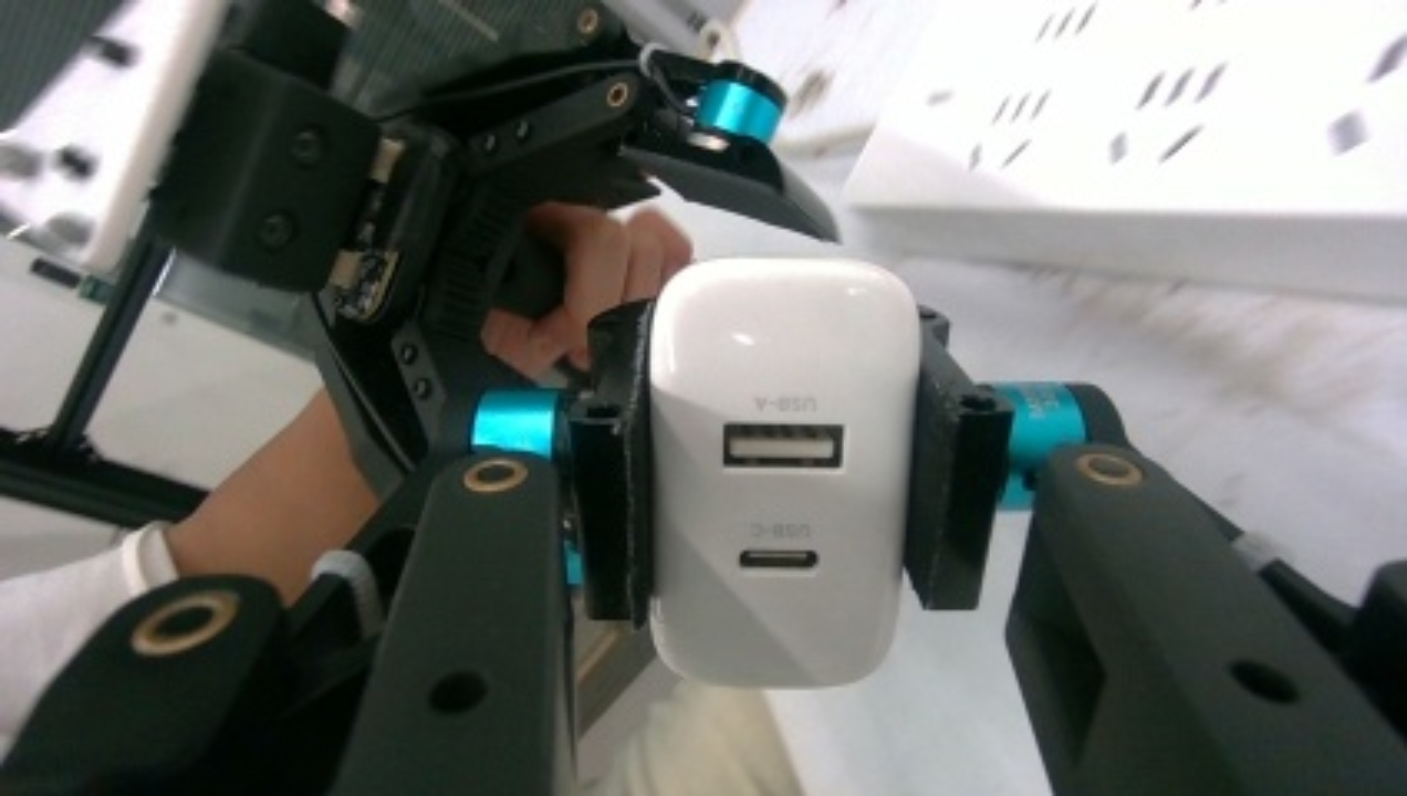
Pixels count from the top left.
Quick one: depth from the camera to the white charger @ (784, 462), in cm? 9.5 cm from the camera.
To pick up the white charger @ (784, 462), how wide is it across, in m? I'd put it at 0.033 m.
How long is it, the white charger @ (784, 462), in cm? My estimate is 5.9 cm.
